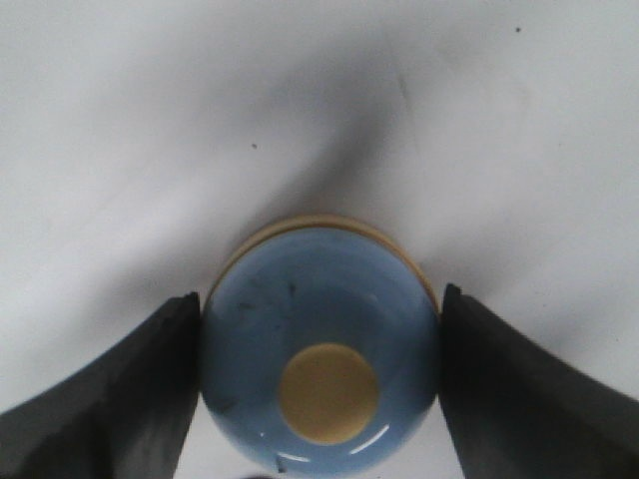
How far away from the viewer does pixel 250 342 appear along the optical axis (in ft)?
0.33

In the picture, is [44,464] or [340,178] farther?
[340,178]

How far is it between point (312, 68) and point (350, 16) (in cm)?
1.7

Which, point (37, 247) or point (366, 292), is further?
point (37, 247)

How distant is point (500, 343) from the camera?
90 millimetres

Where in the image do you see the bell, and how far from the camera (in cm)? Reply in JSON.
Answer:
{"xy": [319, 353], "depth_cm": 9.7}

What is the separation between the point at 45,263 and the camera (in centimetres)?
13.2

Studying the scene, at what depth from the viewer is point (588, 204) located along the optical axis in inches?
5.62

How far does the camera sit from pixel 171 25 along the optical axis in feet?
0.42

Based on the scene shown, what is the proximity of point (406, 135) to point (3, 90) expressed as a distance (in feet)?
0.35

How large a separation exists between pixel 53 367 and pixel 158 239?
45 mm

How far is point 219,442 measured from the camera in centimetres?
14.0

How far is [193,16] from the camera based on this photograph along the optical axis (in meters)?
0.13

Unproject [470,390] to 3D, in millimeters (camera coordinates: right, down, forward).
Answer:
(30, 35, 99)

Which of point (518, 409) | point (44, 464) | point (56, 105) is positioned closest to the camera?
point (44, 464)

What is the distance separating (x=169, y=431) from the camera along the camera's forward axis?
0.10 meters

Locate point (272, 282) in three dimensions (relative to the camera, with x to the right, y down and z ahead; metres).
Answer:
(-0.010, 0.014, 0.103)

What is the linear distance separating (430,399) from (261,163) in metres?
0.07
